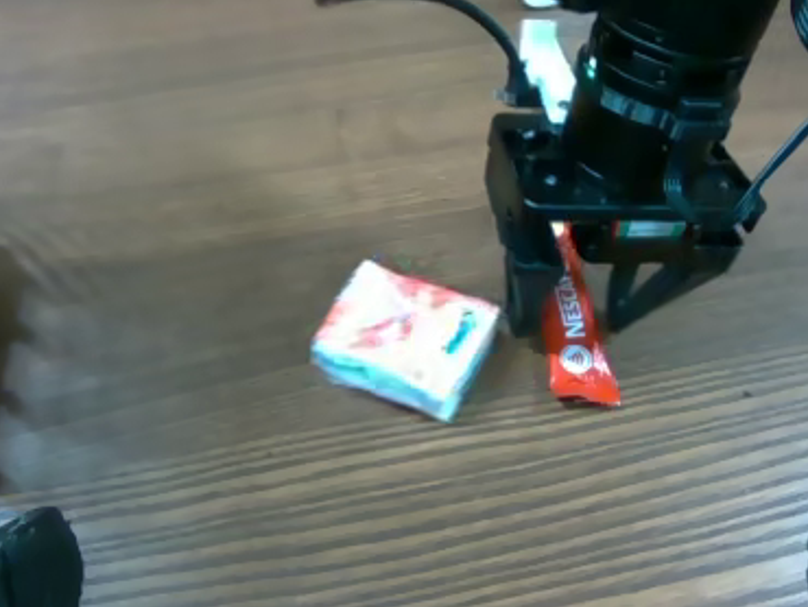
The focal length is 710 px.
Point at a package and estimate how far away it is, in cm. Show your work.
Position in the image: (405, 337)
Endpoints: (328, 312), (479, 366)
Span in the image = √((479 − 328)² + (366 − 312)²) = 160 px
True span ≈ 7.2 cm
Distance from the camera = focal length × true span ÷ span in the image = 710 × 7.2 ÷ 160 = 31.9 cm
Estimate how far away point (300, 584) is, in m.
0.277
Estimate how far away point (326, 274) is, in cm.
37.1
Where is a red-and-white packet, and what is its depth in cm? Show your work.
Position in the image: (579, 367)
Endpoints: (541, 327), (592, 312)
Span in the image = √((592 − 541)² + (327 − 312)²) = 53 px
True span ≈ 2.6 cm
Distance from the camera = focal length × true span ÷ span in the image = 710 × 2.6 ÷ 53 = 34.8 cm
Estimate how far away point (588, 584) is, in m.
0.284
